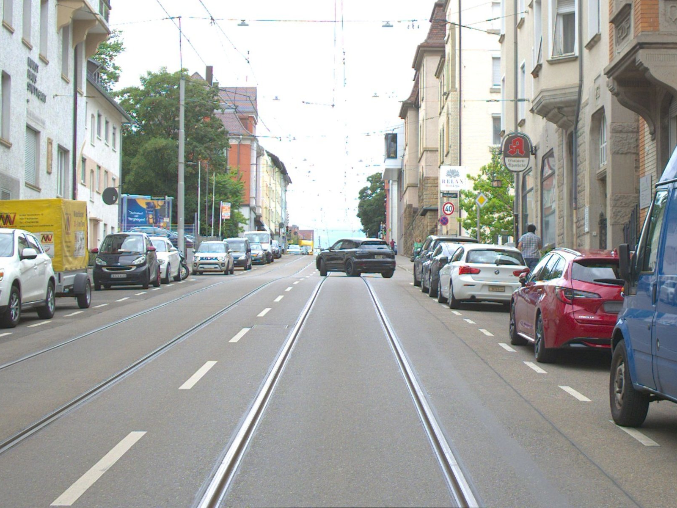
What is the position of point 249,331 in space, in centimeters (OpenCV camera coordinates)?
(-139, 119, 2247)

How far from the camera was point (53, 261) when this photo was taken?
979 inches

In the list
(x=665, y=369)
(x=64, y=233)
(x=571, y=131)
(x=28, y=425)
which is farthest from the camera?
(x=571, y=131)

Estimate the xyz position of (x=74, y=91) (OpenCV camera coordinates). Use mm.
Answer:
(-8509, -5207, 46871)

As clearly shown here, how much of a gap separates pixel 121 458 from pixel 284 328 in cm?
1370

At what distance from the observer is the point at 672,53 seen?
24.5 m

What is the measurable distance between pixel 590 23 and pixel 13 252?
17091mm

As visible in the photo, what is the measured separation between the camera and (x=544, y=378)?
52.9 ft

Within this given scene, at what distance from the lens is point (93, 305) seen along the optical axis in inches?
1162

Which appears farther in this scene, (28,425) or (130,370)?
(130,370)

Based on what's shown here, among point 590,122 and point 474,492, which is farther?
point 590,122

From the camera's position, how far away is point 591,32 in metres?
35.8

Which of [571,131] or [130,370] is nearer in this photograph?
[130,370]

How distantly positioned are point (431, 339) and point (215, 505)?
12863 mm

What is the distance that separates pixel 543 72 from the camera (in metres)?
44.9

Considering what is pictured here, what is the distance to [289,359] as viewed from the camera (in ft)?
58.0

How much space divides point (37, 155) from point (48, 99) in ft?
7.58

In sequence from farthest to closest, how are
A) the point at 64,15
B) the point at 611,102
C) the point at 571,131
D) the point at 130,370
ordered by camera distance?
the point at 64,15 → the point at 571,131 → the point at 611,102 → the point at 130,370

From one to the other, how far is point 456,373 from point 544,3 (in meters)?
29.8

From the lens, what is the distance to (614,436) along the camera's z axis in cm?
1127

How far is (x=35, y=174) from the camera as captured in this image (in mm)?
41278

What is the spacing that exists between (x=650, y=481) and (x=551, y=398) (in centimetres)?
472

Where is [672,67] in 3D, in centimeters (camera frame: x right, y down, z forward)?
(566, -315, 2448)
